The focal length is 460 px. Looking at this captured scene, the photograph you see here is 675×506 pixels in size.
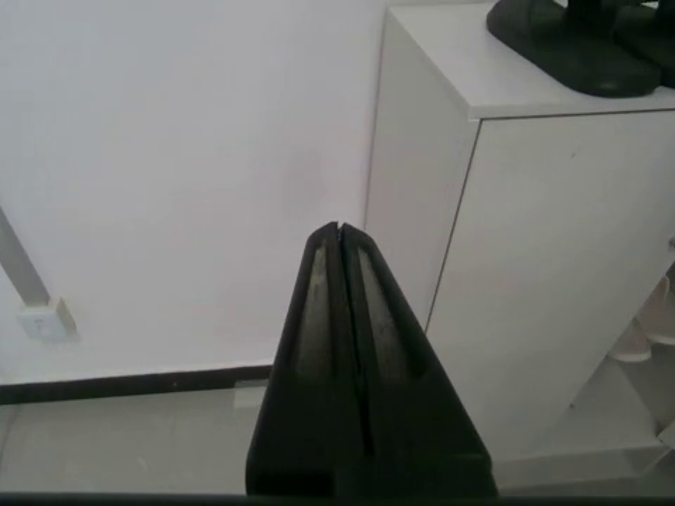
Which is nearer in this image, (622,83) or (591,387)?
(622,83)

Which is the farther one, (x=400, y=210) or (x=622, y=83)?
(x=400, y=210)

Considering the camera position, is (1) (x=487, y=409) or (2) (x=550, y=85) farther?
(1) (x=487, y=409)

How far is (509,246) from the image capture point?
473 mm

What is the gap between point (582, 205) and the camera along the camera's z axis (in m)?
0.455

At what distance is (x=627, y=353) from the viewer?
76.3 centimetres

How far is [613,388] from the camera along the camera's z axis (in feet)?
3.288

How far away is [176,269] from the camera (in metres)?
0.843

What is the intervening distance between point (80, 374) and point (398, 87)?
3.089 feet

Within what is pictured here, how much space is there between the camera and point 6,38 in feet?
1.822

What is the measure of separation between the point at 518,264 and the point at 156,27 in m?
0.525

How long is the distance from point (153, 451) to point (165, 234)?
21.20 inches

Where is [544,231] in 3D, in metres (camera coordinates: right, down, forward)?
(0.203, -0.021, 0.469)

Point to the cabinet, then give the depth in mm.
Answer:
(557,253), 498 mm

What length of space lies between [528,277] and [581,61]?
0.221m

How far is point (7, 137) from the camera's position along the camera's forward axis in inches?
25.00

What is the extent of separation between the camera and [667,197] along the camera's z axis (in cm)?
47.1

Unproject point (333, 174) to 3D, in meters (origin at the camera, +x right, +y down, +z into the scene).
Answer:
(-0.009, -0.128, 0.758)
